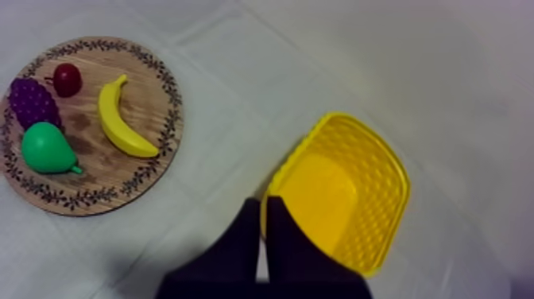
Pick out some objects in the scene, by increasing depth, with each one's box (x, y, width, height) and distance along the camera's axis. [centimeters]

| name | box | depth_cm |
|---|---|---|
| green toy pear | [21, 122, 62, 52] | 30.2 |
| purple toy grapes | [8, 78, 54, 52] | 31.8 |
| red toy cherry | [52, 63, 30, 34] | 36.8 |
| yellow toy banana | [98, 75, 60, 82] | 36.8 |
| round wooden plate | [0, 37, 183, 179] | 43.6 |

